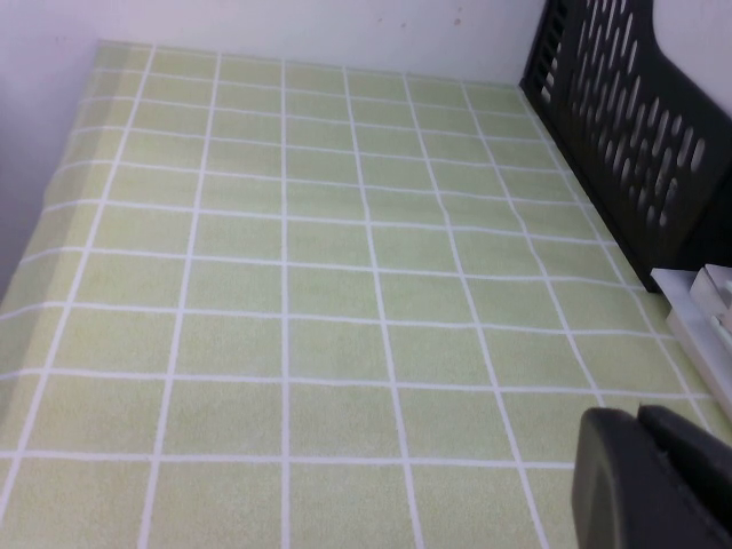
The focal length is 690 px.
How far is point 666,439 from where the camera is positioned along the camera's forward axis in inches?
3.94

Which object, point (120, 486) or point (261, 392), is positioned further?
point (261, 392)

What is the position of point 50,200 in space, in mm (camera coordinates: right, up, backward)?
(-175, 45, -387)

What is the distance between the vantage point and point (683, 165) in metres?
0.384

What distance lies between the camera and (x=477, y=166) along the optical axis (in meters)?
0.486

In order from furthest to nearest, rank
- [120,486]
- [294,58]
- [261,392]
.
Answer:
[294,58]
[261,392]
[120,486]

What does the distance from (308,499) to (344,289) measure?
0.406ft

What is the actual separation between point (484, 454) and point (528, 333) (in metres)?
0.085

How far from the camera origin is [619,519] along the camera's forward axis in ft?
0.278

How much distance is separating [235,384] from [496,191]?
240 mm

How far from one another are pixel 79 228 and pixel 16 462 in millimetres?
144

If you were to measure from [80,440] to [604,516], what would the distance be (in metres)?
0.226

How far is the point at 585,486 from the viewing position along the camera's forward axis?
111mm

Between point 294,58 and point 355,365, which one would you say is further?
point 294,58

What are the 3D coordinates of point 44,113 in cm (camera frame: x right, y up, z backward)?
(-26.5, 13.7, -57.3)

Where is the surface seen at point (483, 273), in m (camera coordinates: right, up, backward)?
(0.065, 0.004, -0.391)

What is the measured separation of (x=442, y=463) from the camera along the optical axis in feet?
0.951

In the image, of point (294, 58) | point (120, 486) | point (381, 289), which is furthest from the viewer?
point (294, 58)

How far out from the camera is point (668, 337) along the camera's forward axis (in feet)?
1.224

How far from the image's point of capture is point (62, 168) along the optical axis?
1.356 ft

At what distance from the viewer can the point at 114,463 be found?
265 millimetres

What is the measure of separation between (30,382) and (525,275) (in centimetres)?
25.7

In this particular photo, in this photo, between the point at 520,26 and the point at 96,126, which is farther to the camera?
the point at 520,26
